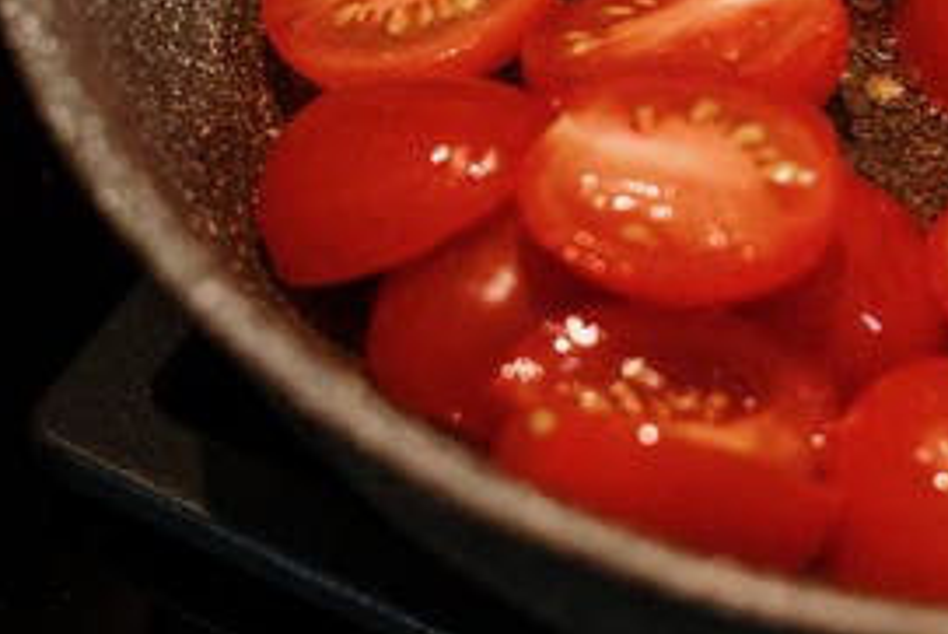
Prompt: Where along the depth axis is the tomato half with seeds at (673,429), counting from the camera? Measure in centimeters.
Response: approx. 43.3 centimeters

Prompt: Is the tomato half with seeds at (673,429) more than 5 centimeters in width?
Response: no

